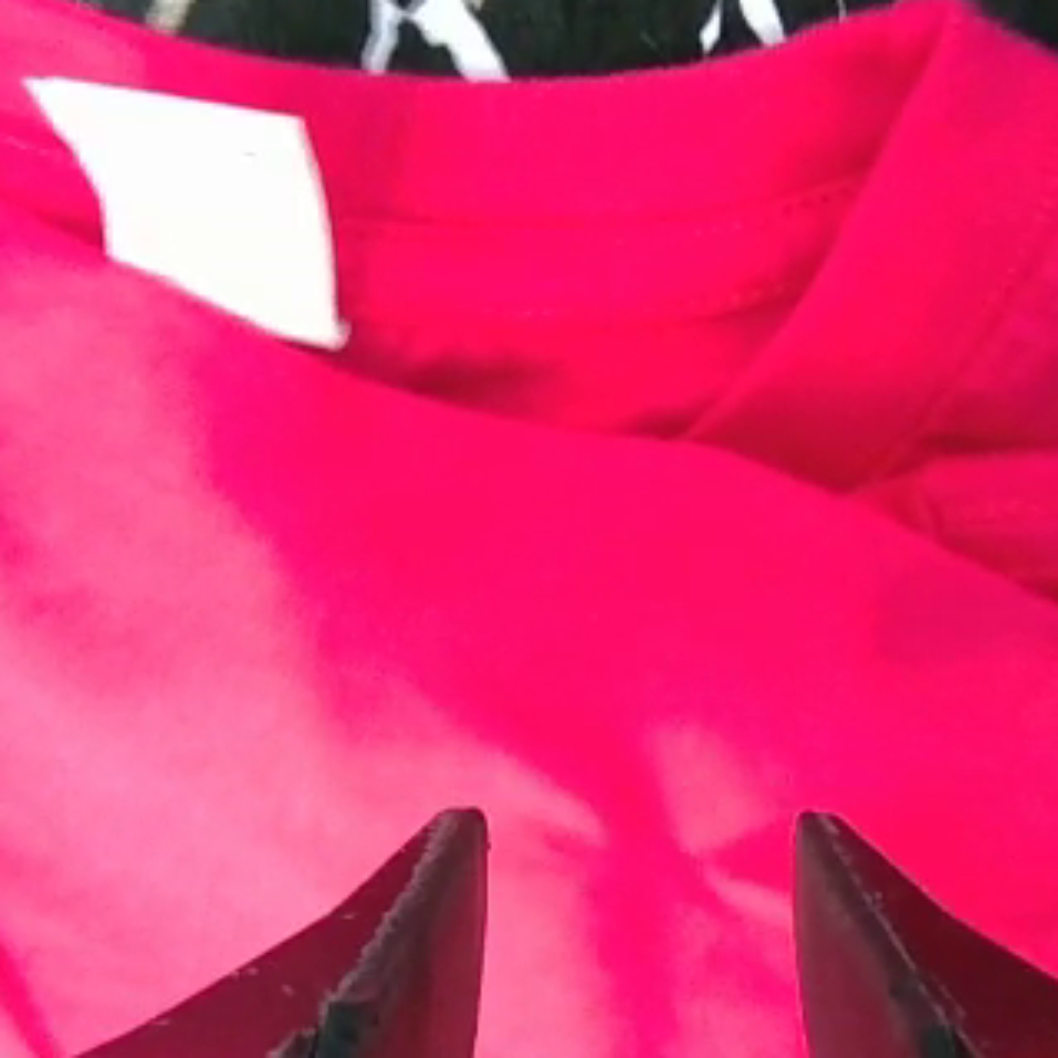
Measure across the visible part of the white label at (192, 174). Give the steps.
Real size ≈ 2.1 cm
Edge pixels: (173, 283), (205, 104)
Apparent size = sqrt((205 - 173)^2 + (283 - 104)^2) = 182 px
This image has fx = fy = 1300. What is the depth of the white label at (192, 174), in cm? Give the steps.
Distance from the camera = focal length * real size / apparent size = 1300 * 2.1 / 182 = 15.0 cm
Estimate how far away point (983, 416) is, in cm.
15.1
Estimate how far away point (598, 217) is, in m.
0.148
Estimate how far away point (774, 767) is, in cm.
16.8
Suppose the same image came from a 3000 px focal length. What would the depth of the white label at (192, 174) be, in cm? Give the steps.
Distance from the camera = focal length * real size / apparent size = 3000 * 2.1 / 182 = 34.6 cm
